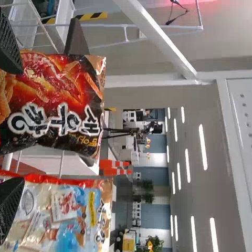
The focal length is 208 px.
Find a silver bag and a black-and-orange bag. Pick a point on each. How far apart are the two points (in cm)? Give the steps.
Silver bag: at (62, 210), depth ≈ 25.4 cm
Black-and-orange bag: at (46, 100), depth ≈ 24.8 cm
Gap in the image plane ≈ 13.6 cm
Depth gap = 25.4 − 24.8 = 0.6 cm
Total distance = √(gap in the image plane² + depth gap²) = √(13.6² + 0.6²) = 13.6 cm
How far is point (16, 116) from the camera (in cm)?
24.9
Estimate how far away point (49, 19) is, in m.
2.045
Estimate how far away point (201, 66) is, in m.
1.768
